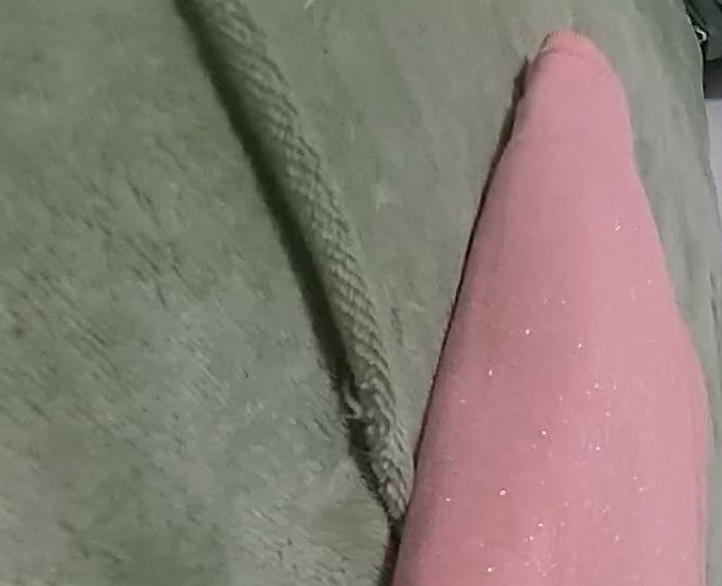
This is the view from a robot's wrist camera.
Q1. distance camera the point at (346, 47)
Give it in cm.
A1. Estimated at 20.2 cm.

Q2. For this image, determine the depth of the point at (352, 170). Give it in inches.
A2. 7.6 in.

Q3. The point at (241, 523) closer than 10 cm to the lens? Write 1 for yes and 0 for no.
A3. 0

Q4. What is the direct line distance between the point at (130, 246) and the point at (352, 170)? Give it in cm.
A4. Looks like 7.6 cm.

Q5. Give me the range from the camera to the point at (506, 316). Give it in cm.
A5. It's about 22.3 cm away.

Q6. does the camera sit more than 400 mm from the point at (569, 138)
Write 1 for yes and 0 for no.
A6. 0

